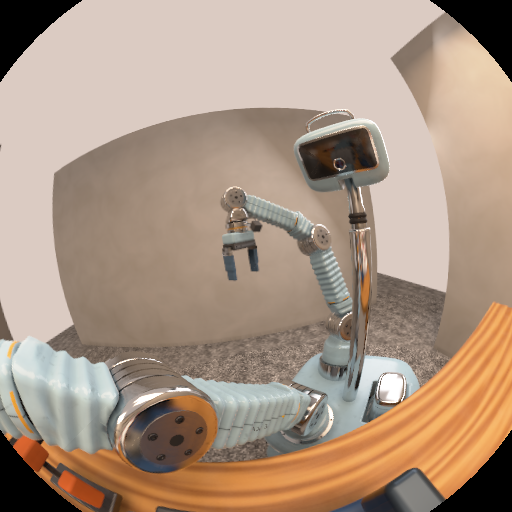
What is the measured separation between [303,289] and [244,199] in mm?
1477

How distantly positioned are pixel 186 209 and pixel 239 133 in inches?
36.12

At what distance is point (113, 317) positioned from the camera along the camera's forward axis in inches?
62.99

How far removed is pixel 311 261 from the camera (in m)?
0.652

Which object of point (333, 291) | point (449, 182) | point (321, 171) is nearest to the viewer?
point (321, 171)

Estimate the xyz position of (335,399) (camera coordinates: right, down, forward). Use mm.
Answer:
(261, 472, 445)

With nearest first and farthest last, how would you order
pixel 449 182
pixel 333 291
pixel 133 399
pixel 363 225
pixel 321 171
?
1. pixel 133 399
2. pixel 321 171
3. pixel 363 225
4. pixel 333 291
5. pixel 449 182

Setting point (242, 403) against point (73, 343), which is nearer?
point (242, 403)

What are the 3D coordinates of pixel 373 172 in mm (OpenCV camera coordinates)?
(211, -150, 265)

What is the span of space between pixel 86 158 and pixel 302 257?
277.8 centimetres

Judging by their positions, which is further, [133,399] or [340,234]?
[340,234]

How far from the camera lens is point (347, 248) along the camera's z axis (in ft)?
6.001

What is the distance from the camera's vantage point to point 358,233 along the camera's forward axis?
352mm

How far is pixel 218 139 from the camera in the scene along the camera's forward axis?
1548 mm

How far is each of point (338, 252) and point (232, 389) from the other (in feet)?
6.128

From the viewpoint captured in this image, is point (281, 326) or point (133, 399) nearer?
point (133, 399)

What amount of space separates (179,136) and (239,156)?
2.192 feet

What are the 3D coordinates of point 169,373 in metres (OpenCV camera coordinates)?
(-0.071, 0.097, 0.121)

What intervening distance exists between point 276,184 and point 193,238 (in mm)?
923

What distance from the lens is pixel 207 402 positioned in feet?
0.363

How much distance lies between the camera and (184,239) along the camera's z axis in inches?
63.87

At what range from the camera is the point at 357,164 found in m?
0.270

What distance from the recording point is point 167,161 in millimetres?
1512
